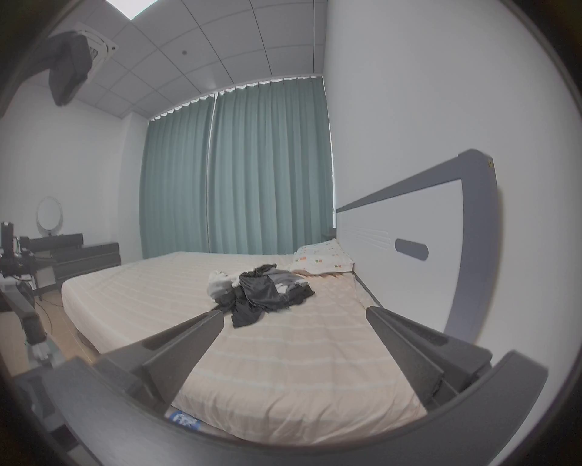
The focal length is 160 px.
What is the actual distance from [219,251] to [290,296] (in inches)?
70.15

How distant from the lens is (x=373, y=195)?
0.611 metres

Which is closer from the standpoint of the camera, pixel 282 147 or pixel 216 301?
pixel 216 301

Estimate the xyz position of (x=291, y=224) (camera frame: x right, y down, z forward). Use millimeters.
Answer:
(15, -118, 1981)

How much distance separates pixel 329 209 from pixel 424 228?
5.509ft

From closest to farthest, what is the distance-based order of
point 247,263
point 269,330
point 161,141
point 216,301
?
point 269,330
point 216,301
point 247,263
point 161,141

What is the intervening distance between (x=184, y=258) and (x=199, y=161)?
147.2 centimetres

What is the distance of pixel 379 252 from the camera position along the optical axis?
0.554m

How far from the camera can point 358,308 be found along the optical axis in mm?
555

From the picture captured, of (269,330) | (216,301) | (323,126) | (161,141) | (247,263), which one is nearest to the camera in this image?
(269,330)

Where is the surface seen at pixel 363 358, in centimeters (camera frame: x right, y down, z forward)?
(18.5, 31.6, 30.9)

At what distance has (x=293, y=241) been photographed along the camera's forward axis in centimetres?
202.1

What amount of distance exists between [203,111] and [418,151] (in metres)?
3.003

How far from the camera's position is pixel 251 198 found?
199.8cm

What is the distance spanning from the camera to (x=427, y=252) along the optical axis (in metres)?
0.278

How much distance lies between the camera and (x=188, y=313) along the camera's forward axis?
0.530 metres

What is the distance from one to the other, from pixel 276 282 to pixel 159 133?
344.5cm

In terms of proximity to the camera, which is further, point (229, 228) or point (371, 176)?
point (229, 228)

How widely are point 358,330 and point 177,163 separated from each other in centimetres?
298.9

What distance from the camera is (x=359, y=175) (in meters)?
0.810

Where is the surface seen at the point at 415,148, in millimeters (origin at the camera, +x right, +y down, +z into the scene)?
(312, -213, 298)

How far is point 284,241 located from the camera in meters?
2.008
